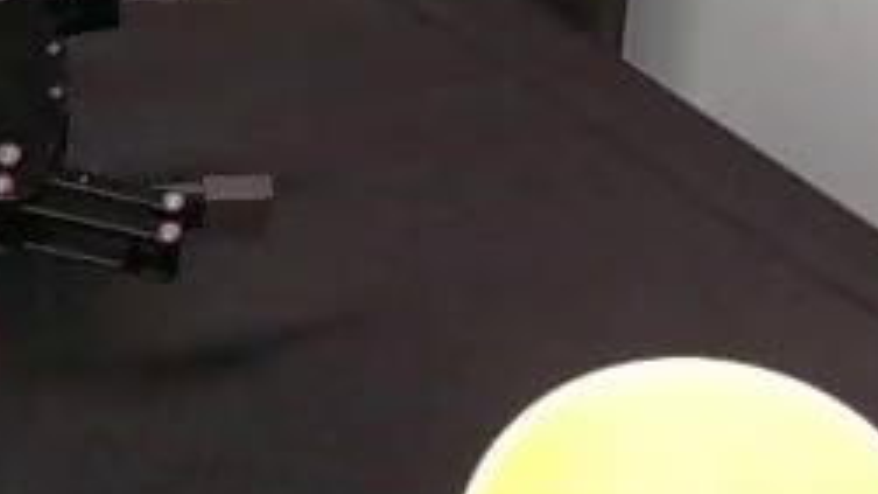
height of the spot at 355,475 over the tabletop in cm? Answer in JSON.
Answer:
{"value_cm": 0.0}
